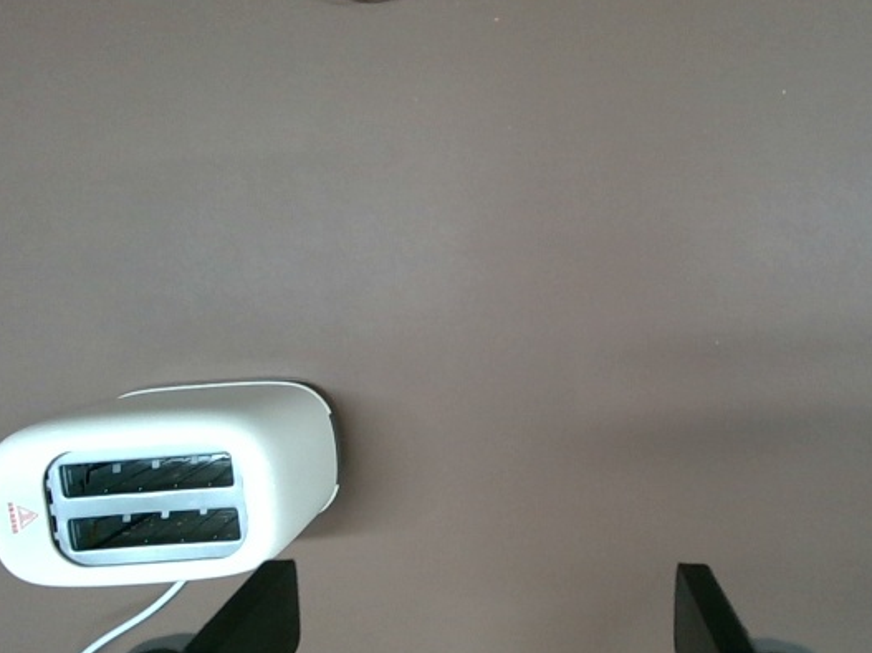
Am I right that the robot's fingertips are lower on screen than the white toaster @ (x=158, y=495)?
yes
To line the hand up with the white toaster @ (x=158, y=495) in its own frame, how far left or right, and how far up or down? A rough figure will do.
27 centimeters to the left; 7 centimeters down
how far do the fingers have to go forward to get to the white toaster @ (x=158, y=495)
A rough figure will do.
31 centimeters
